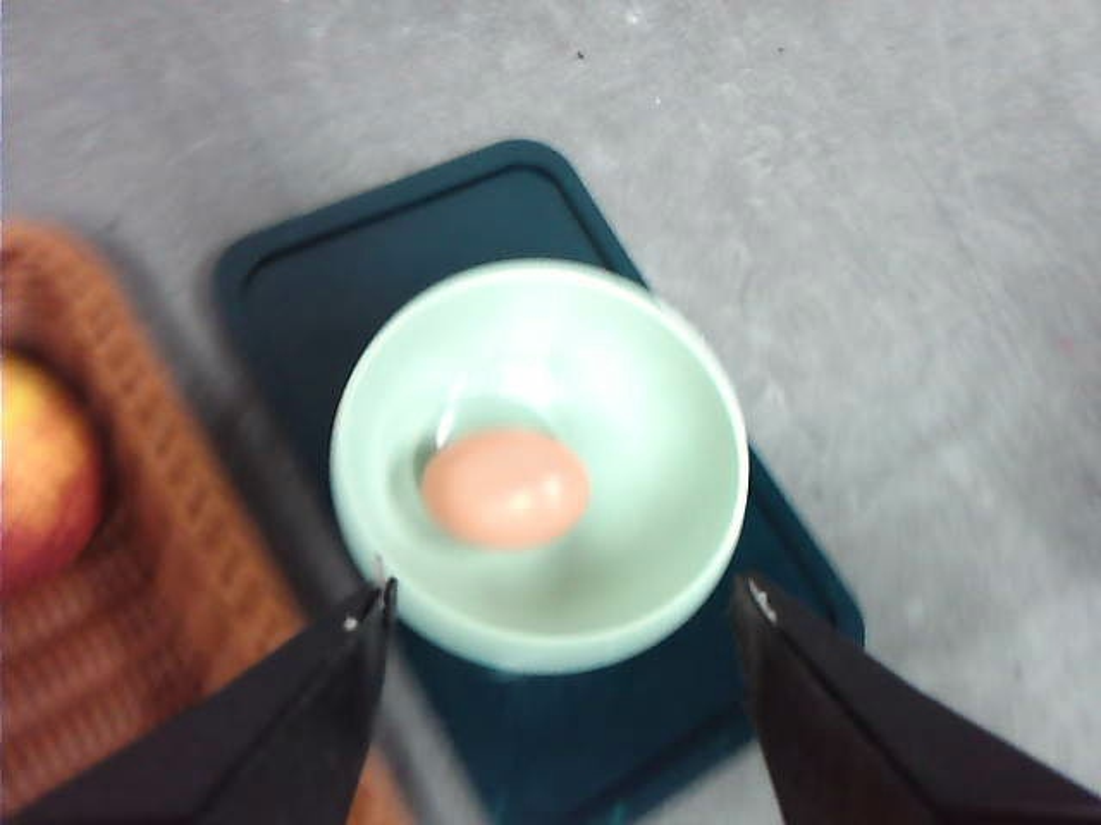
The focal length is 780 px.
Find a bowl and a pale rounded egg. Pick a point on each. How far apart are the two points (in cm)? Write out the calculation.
Bowl: at (563, 351), depth ≈ 30.8 cm
Pale rounded egg: at (499, 488), depth ≈ 28.9 cm
Offset across the image ≈ 5.8 cm
Depth offset = 30.8 − 28.9 = 1.9 cm
Distance = √(offset across the image² + depth offset²) = √(5.8² + 1.9²) = 6.1 cm
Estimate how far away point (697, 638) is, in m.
0.304
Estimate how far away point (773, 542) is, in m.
0.322
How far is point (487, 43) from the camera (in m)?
0.381
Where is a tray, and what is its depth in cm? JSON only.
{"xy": [587, 746], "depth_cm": 28.4}
